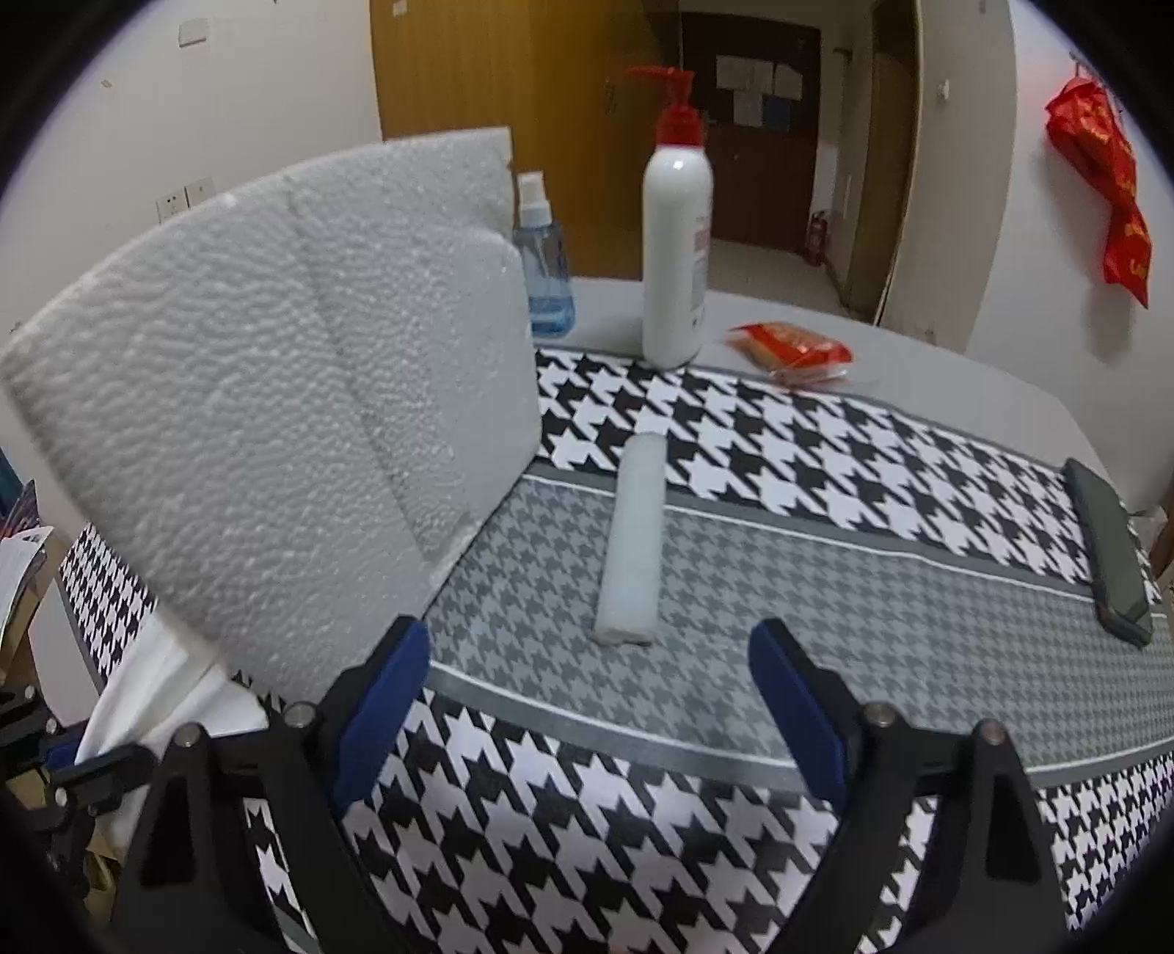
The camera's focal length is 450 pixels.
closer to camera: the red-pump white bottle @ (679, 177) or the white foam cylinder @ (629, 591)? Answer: The white foam cylinder
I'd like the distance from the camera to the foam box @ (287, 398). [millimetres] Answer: ~84 millimetres
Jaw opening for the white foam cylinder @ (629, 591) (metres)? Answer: ~0.021 metres
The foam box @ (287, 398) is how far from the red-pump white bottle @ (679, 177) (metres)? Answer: ~0.228 metres
